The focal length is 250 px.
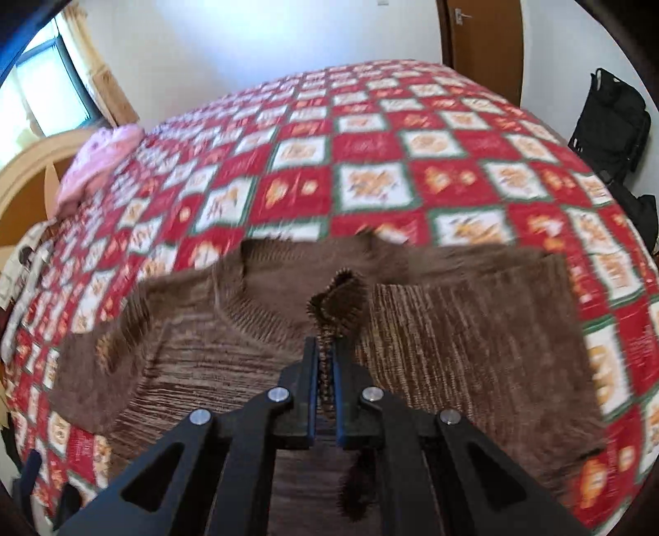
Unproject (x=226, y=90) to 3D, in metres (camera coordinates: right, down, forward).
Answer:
(-0.700, -1.386, 1.361)

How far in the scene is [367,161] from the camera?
0.931ft

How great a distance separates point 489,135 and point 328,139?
0.264 m

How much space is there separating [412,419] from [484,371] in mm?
108

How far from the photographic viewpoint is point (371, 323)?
0.568 feet

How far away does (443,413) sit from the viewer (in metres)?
0.066

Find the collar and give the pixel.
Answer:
(247, 309)

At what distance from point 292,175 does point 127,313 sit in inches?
10.54

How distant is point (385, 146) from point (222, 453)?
35.1 cm

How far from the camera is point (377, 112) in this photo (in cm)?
36.8

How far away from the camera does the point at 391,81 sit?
1.597ft

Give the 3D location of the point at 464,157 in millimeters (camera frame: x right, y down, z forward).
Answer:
(184, -159, 261)

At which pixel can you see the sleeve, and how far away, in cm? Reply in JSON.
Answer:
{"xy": [474, 313], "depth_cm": 15.8}

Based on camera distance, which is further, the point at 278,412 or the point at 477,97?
the point at 477,97

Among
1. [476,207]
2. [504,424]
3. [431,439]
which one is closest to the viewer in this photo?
[431,439]

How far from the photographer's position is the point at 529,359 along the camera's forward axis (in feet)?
0.413

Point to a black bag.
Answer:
(610, 124)

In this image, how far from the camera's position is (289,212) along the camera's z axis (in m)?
0.267

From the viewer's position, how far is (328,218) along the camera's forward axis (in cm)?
24.6

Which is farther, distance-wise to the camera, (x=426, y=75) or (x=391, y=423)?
(x=426, y=75)
